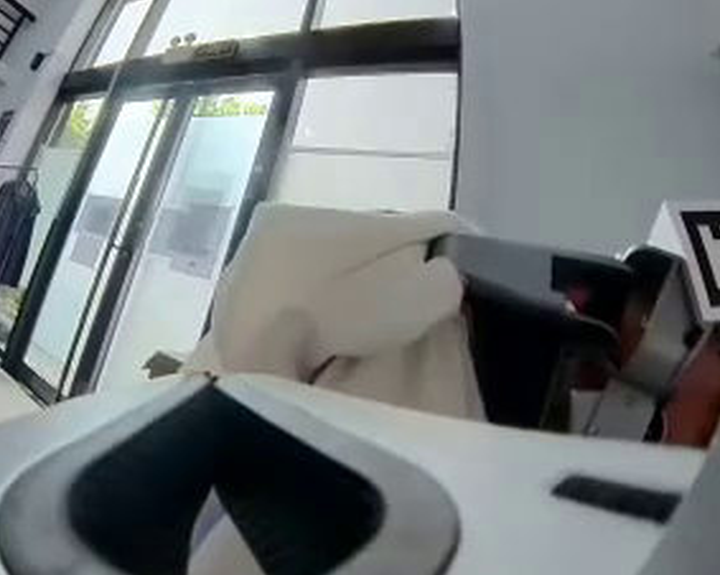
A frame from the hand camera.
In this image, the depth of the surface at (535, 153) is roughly 1.46 m.
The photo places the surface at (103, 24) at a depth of 2.83 m.
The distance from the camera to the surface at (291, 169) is 2.08 m.
